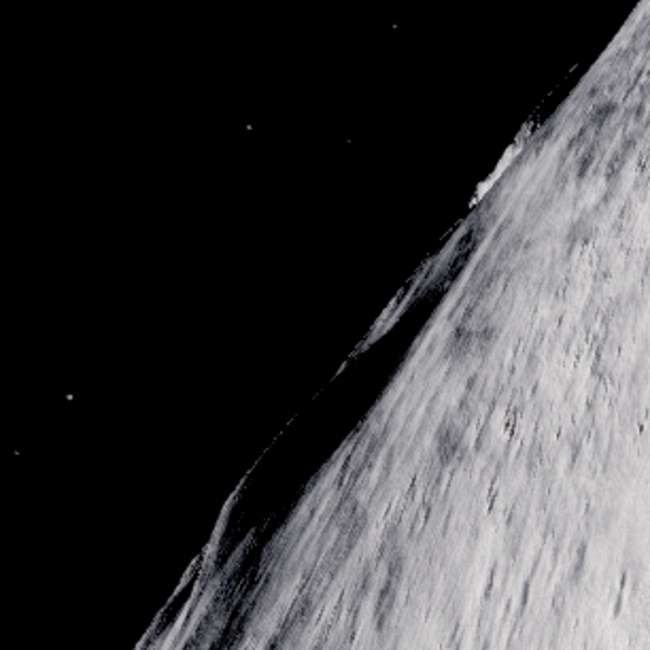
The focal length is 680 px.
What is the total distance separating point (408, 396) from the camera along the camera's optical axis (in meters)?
53.9

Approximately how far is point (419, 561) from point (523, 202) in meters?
42.3

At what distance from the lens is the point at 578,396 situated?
19.0 meters

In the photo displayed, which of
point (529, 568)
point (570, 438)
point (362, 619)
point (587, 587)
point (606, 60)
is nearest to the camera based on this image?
point (587, 587)

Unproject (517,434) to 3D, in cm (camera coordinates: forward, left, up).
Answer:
(2333, -685, -392)

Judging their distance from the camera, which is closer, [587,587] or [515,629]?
[587,587]

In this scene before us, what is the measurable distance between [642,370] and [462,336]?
1266 inches

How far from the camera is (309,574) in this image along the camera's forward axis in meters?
48.8

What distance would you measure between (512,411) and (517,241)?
26.6 m

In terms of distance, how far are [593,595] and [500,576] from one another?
6.29 meters

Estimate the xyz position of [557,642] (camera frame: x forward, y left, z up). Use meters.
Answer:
(12.85, -4.69, -6.37)

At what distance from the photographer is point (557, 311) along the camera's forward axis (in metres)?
26.8

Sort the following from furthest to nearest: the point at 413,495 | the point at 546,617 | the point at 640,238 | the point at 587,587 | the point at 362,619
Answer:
1. the point at 413,495
2. the point at 362,619
3. the point at 640,238
4. the point at 546,617
5. the point at 587,587

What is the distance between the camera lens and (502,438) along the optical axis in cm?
2491

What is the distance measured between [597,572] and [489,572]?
7.20 metres

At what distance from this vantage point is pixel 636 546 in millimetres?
11376

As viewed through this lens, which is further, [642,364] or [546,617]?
[642,364]

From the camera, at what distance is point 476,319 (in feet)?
149

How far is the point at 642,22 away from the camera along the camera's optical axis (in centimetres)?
6337

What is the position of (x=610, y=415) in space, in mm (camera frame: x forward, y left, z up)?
(15844, -6916, -2210)

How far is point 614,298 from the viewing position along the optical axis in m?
20.3

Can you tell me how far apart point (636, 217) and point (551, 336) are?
17.3ft

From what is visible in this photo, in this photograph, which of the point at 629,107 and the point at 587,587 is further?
the point at 629,107
